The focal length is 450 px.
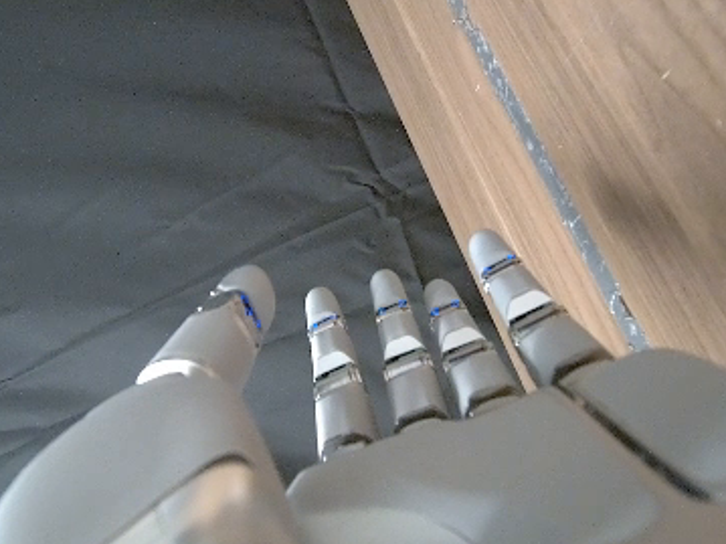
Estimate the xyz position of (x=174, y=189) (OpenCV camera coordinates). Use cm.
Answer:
(-26.0, -10.3, 61.4)

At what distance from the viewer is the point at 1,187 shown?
0.662m

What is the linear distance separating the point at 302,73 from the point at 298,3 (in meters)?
0.092

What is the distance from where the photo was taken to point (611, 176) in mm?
195

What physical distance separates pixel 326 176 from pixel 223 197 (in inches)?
5.60

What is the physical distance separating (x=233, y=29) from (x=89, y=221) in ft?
1.045

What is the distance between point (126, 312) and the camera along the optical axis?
60.1 centimetres

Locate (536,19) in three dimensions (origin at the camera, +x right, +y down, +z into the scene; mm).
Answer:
(73, -97, 206)

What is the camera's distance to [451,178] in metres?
0.435

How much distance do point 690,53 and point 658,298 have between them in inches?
3.66

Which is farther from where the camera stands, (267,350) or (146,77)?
(146,77)

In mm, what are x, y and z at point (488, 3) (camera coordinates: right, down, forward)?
(62, -123, 244)

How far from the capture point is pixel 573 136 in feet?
0.695

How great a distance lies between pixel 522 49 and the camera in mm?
227

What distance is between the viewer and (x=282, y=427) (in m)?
0.548

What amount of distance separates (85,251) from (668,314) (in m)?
0.678

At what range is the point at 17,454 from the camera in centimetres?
59.9

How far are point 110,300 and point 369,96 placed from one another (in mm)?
433

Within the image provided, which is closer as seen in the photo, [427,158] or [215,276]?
[427,158]

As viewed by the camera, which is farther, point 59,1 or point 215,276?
point 59,1

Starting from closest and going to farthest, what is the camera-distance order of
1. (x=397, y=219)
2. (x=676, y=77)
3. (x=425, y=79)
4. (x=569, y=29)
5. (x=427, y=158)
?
(x=676, y=77) < (x=569, y=29) < (x=425, y=79) < (x=427, y=158) < (x=397, y=219)

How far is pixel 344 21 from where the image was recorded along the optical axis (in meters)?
0.615

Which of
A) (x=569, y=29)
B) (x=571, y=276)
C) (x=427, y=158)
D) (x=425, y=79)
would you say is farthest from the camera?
(x=427, y=158)
